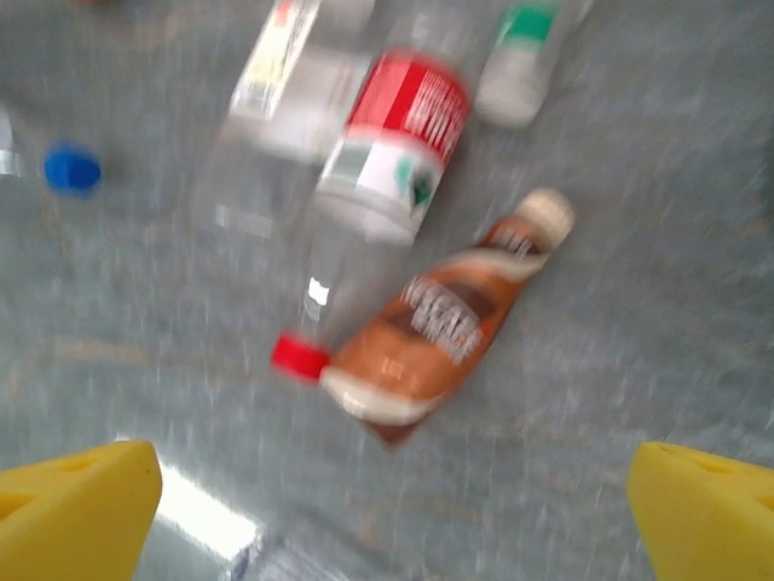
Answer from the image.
Question: up or down, end-effector frame, gripper line to the red-label bottle at (399, 133), how far
Answer: up: 0.035 metres

Question: From the jaws, how far left or right is the brown bottle at (442, 328)?
Answer: right: 0.024 metres

Question: What's the fingertip-to-target distance if the target is the white-label bottle at (284, 73)?
Answer: 0.260 metres

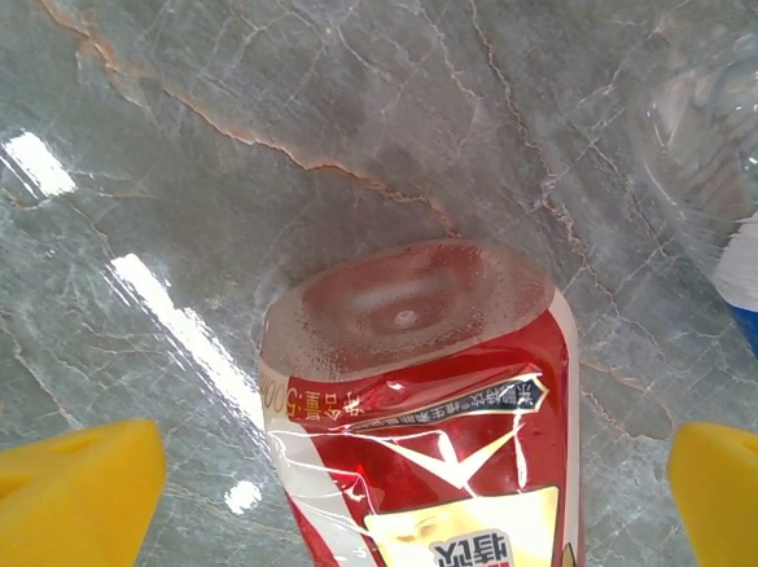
Question: up or down, end-effector frame, gripper line to the red-labelled bottle at (428, 425), how far
Answer: up: 0.003 metres

